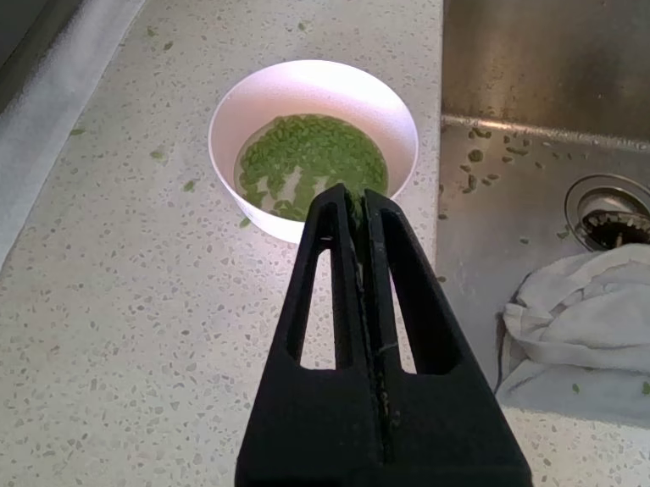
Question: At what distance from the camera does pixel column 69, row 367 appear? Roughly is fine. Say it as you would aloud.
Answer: Twenty-nine centimetres.

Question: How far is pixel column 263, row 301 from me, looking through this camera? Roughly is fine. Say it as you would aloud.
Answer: Thirty-one centimetres.

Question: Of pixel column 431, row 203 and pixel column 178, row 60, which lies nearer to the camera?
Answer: Pixel column 431, row 203.

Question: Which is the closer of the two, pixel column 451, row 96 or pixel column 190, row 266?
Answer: Pixel column 190, row 266.

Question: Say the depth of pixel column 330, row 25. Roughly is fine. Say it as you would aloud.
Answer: Forty-two centimetres.

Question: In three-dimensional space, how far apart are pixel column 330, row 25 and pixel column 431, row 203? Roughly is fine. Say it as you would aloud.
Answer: Eighteen centimetres.

